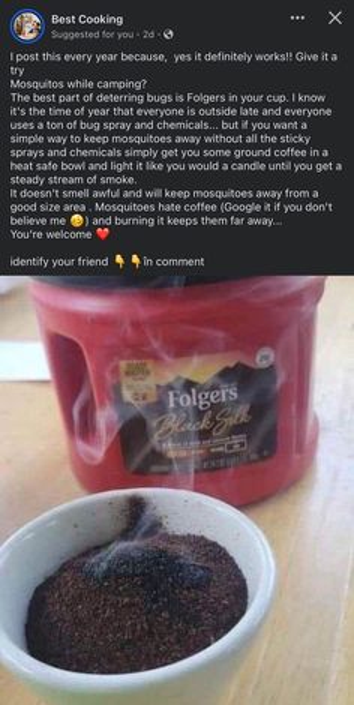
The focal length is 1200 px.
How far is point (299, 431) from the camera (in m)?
0.721
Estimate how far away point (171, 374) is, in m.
0.656
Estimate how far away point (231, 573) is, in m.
0.580
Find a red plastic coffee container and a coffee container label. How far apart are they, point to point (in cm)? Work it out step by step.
Red plastic coffee container: at (185, 381), depth ≈ 65.6 cm
Coffee container label: at (197, 411), depth ≈ 66.6 cm
Gap across the image ≈ 1.8 cm
Depth gap = 66.6 - 65.6 = 1.0 cm
Total distance = sqrt(gap across the image^2 + depth gap^2) = sqrt(1.8^2 + 1.0^2) = 2.1 cm
